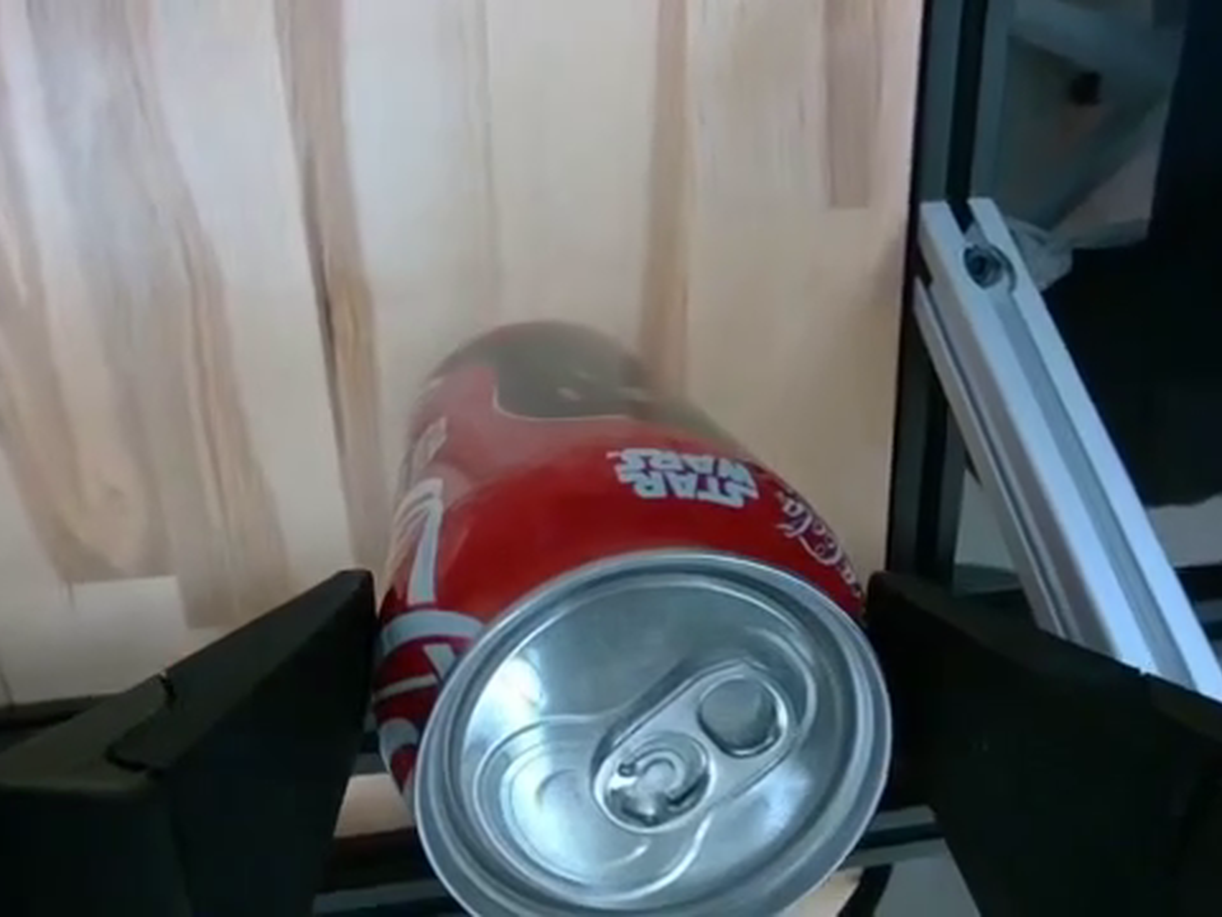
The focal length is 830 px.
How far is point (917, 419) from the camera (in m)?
0.22
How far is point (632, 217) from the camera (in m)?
0.21
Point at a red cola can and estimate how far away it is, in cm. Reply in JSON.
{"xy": [632, 714], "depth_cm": 9.2}
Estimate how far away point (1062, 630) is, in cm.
17.0
